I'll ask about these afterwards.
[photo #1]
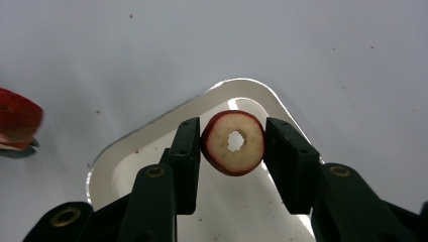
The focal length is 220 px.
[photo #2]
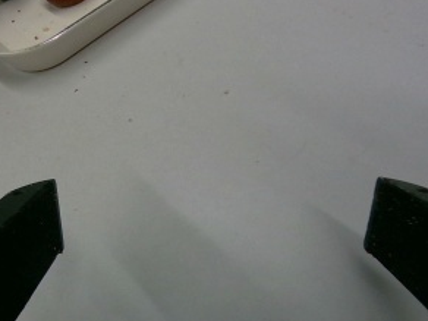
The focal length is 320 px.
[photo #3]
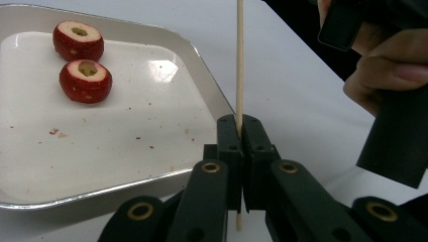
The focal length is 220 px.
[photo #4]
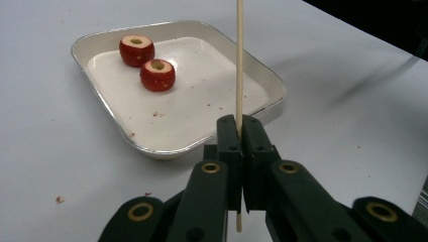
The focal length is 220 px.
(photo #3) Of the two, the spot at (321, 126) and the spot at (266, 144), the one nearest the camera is the spot at (266, 144).
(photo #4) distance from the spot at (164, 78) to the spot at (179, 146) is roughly 5.9 cm
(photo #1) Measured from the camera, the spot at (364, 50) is 17.1 cm away.
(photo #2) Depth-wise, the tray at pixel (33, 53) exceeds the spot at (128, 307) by 5.1 cm.
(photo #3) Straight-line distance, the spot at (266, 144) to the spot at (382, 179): 24.7 cm.
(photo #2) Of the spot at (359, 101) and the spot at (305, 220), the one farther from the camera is the spot at (359, 101).
